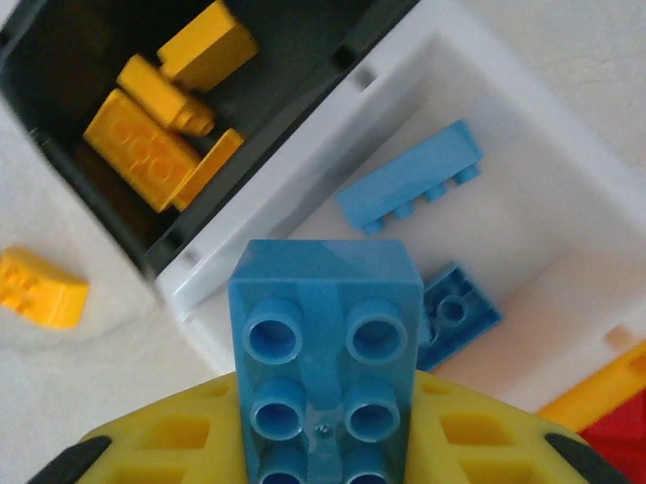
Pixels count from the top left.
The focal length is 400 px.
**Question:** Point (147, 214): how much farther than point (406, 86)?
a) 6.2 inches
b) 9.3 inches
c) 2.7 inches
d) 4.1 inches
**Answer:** c

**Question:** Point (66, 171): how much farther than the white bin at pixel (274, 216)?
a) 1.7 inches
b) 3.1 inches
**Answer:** a

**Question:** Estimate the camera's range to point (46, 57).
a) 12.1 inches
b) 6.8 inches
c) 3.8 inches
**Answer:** b

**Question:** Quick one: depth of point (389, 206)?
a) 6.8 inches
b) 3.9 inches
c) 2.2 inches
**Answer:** a

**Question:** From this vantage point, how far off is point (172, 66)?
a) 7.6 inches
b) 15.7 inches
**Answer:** a

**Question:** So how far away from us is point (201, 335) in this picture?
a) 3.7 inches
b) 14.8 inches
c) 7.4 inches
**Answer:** c

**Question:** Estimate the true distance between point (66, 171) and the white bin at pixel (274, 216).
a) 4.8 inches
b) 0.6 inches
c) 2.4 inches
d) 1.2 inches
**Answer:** a

